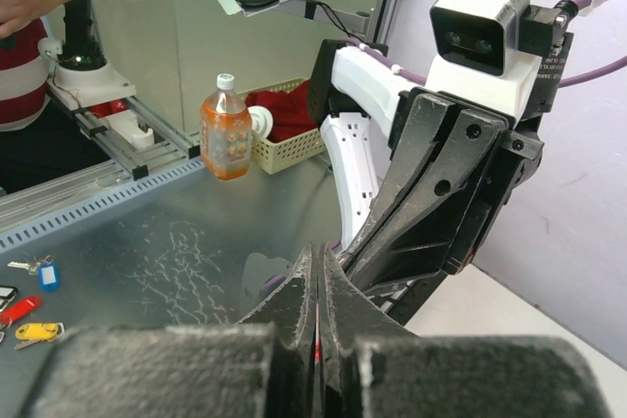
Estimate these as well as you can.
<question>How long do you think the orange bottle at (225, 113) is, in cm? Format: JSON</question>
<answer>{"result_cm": 19.8}</answer>
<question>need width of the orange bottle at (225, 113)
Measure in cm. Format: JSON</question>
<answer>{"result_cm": 9.2}</answer>
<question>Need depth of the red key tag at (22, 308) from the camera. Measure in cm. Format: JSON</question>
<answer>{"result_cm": 49.8}</answer>
